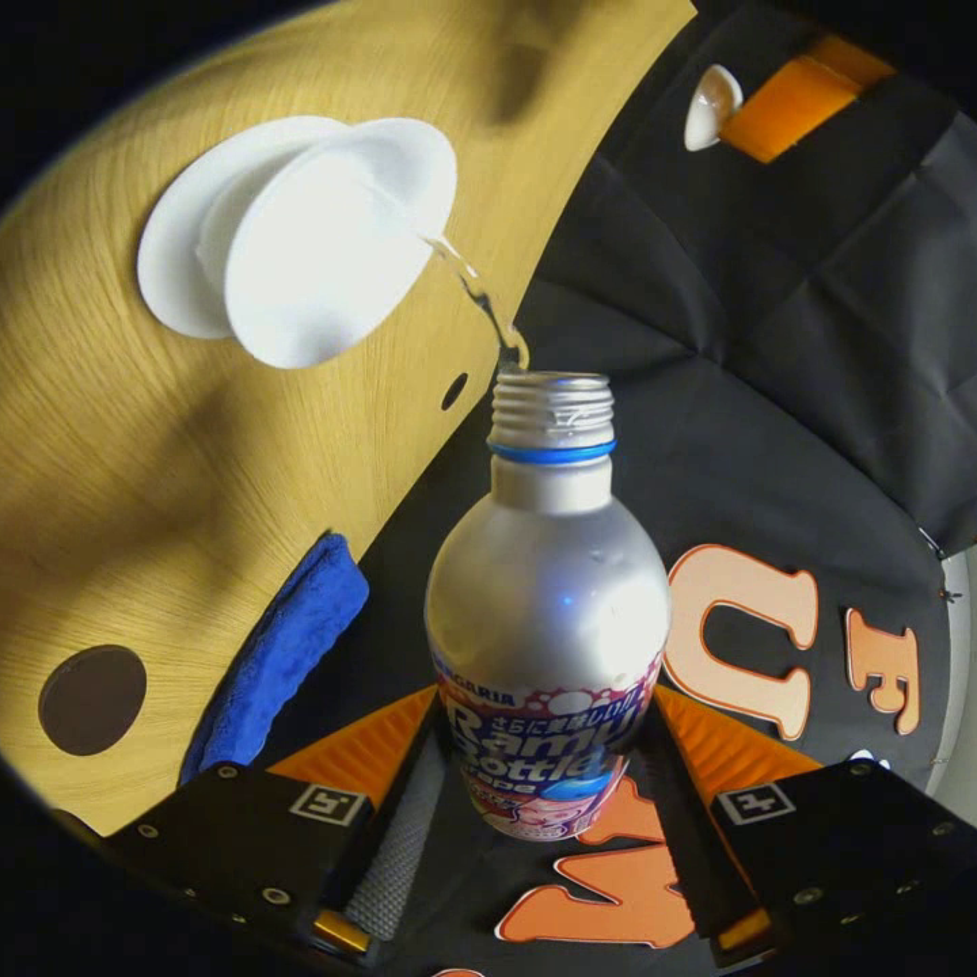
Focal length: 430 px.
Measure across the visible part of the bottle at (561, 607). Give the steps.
Physical span ≈ 5.6 cm
Opposite edges: (426, 595), (668, 617)
Span in pixels = sqrt((668 - 426)^2 + (617 - 595)^2) = 243 px
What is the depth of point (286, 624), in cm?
30.9
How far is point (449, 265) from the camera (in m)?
0.309
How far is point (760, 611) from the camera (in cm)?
58.7
